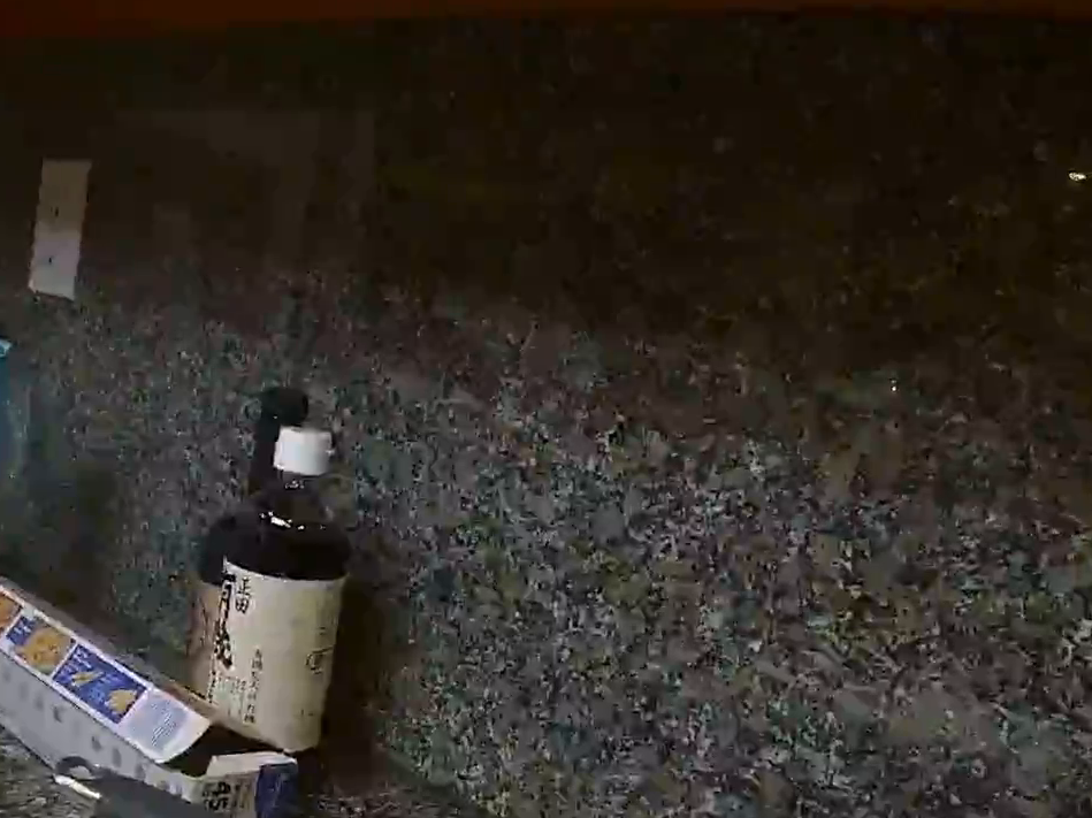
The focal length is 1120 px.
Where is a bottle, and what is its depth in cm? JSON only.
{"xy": [262, 651], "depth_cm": 60.4}
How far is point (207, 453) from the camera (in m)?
0.799
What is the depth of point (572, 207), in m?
0.602
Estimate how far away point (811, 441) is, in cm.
52.5
